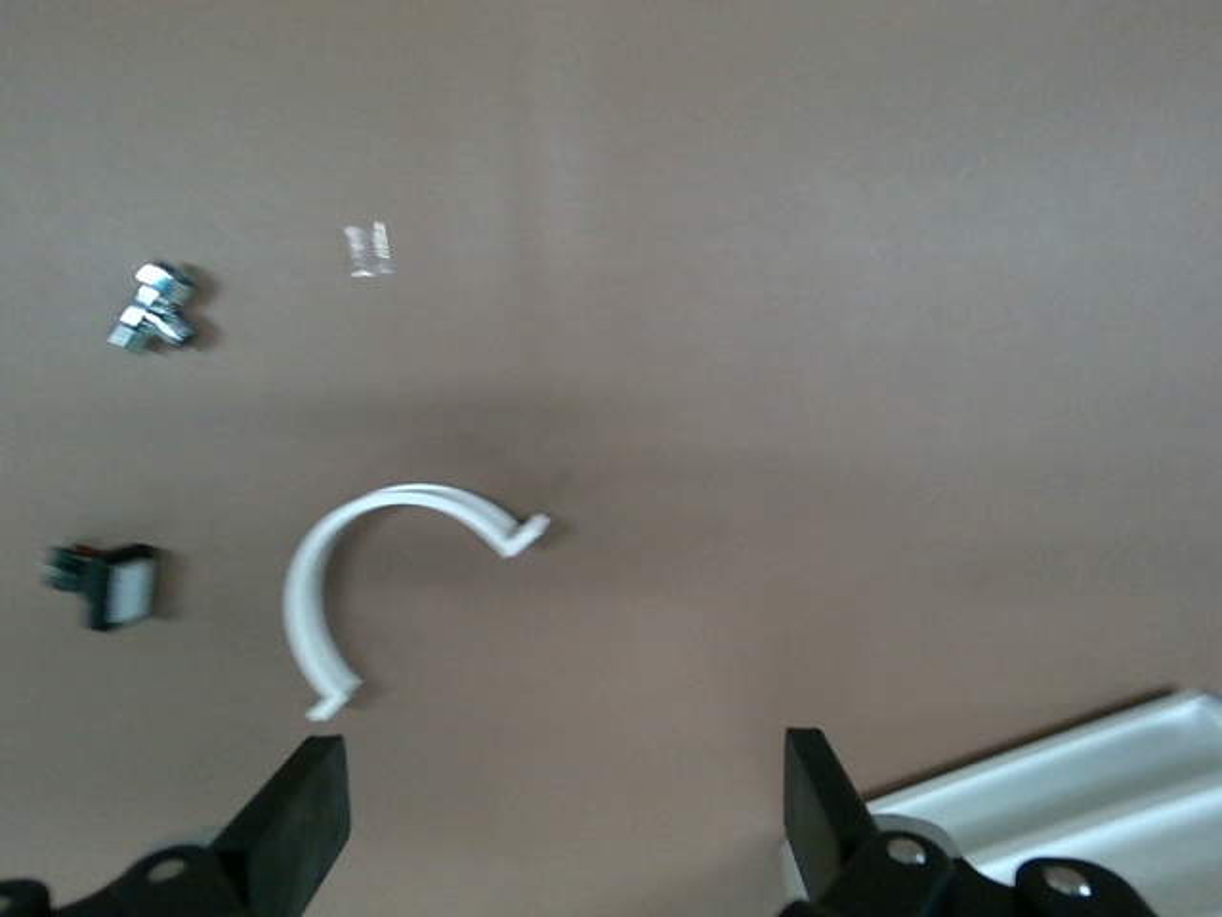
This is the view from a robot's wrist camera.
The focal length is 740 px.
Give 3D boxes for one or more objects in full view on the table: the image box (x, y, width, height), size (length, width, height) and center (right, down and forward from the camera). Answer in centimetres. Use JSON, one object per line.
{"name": "white curved plastic part", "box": [283, 483, 267, 239], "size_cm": [19.9, 9.4, 2.0], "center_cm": [-14.1, 6.8, 46.1]}

